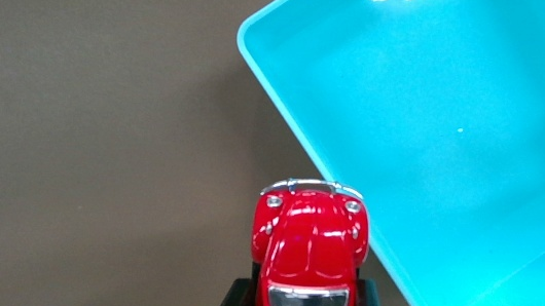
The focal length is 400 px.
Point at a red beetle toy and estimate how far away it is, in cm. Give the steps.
Location: (310, 238)
Edges: (257, 289), (356, 294)
Size in the image = sqrt((356 - 257)**2 + (294 - 289)**2) = 99 px
Physical size ~ 3.4 cm
Distance from the camera = focal length * physical size / size in the image = 400 * 3.4 / 99 = 13.7 cm
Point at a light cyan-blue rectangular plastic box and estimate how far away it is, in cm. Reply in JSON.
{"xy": [460, 73], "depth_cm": 34.9}
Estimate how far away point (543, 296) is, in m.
0.345
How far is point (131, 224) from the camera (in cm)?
33.6
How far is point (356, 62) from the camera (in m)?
0.336
